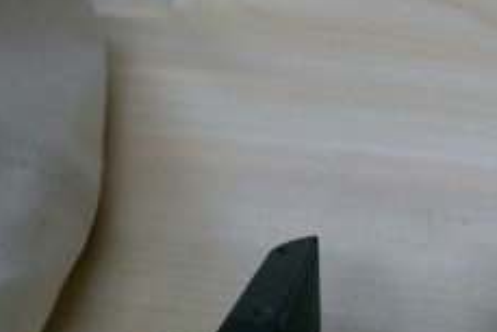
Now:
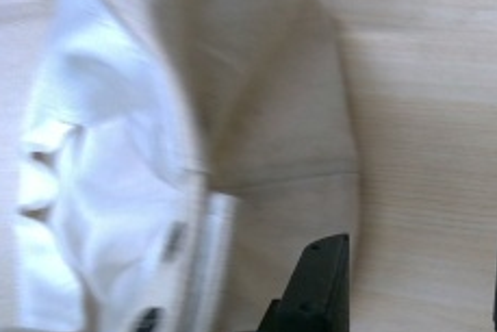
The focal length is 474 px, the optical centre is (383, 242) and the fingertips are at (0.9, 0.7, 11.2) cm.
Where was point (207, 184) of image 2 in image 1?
out of view
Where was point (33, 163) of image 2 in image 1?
out of view
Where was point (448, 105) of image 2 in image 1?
[250, 149]
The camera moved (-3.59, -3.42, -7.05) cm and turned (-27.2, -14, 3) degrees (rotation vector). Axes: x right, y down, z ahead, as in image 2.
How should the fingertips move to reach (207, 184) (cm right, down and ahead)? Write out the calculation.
Same point in image 1: out of view, so can't triangulate
Depth ≈ 12.9 cm
Right of the camera = (x - centre x) * depth / focal length = (207 - 383) * 12.9 / 474 = -4.8 cm
Down from the camera = (y - centre y) * depth / focal length = (184 - 242) * 12.9 / 474 = -1.6 cm
Offset = (right, down, depth) - fingertips = (-4.8, -1.6, 12.9) - (0.9, 0.7, 11.2) = (-5.7, -2.3, 1.7) cm
Between the fingers? no
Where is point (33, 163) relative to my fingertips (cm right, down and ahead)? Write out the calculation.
Same point in image 1: out of view, so can't triangulate
Depth ≈ 21.5 cm
Right of the camera ≈ -16.1 cm
Down from the camera ≈ -3.6 cm
Offset = (right, down, depth) - fingertips = (-16.1, -3.6, 21.5) - (0.9, 0.7, 11.2) = (-17.0, -4.3, 10.3) cm
Between the fingers? no
